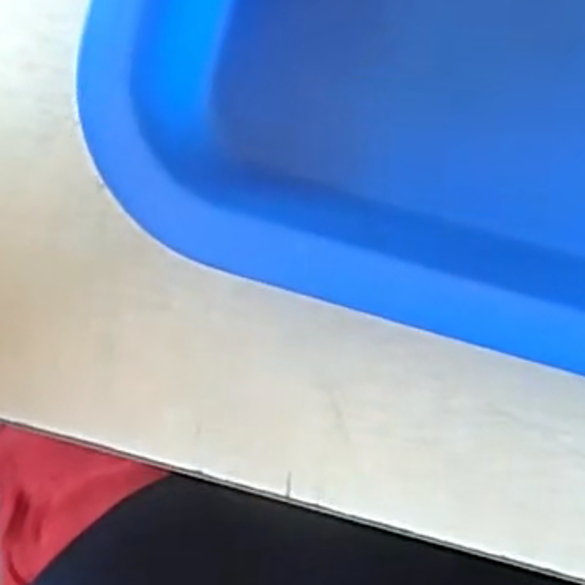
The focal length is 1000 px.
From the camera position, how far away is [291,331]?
0.876 feet

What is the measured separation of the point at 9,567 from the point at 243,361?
9.24 inches

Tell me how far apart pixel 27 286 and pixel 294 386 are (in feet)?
0.26

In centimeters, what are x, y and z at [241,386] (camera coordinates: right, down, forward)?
(-1.3, 2.5, 27.3)

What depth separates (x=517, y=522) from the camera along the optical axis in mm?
264

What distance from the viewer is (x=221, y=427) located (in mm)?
275

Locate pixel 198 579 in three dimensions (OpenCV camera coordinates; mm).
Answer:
(-31, 94, 345)

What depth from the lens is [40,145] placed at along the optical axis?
268 millimetres

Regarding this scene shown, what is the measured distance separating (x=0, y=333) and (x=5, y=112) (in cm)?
6.0

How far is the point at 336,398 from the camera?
0.877ft

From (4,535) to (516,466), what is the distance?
28.1cm

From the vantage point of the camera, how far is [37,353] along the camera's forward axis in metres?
0.28

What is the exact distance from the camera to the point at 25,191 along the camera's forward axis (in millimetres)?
271

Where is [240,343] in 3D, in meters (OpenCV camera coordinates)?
(-0.014, 0.013, 0.271)

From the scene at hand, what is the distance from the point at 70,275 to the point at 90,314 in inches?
0.48

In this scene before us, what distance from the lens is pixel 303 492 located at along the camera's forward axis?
0.27 meters

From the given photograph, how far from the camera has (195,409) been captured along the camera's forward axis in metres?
0.28
